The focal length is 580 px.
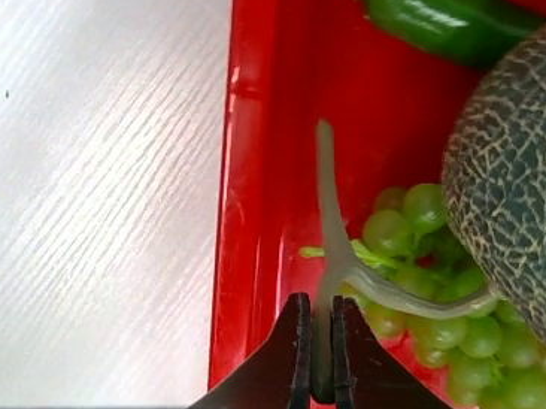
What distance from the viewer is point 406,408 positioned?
0.08m

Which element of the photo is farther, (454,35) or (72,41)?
(72,41)

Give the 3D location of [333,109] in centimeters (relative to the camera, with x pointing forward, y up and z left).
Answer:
(25.5, 4.1, -2.7)

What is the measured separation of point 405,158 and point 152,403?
0.17 meters

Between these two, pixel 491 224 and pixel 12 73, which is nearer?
pixel 491 224

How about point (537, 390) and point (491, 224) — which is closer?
point (491, 224)

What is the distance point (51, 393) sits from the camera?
28.5cm

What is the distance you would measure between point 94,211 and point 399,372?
0.672 feet

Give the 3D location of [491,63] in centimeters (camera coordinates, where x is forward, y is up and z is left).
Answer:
(22.9, 5.7, -8.8)

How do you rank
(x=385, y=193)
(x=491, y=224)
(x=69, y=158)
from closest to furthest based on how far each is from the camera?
(x=491, y=224)
(x=385, y=193)
(x=69, y=158)

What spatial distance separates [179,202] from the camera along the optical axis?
268 mm

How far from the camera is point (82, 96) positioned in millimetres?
262

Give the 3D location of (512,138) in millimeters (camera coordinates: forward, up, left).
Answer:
(157, 19, -67)

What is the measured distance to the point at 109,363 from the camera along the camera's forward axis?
282 millimetres

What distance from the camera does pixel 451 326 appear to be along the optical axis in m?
0.22

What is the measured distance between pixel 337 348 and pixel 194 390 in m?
0.19

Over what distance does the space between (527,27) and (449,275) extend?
10.2 cm

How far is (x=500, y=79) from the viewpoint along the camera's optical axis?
0.17m

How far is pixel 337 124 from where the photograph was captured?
25.6 centimetres

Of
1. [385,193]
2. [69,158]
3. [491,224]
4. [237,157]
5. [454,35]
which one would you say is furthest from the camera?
[69,158]

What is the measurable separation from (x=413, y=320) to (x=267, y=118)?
0.10 meters

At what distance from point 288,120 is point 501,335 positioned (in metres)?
0.13

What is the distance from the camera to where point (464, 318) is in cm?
22.4
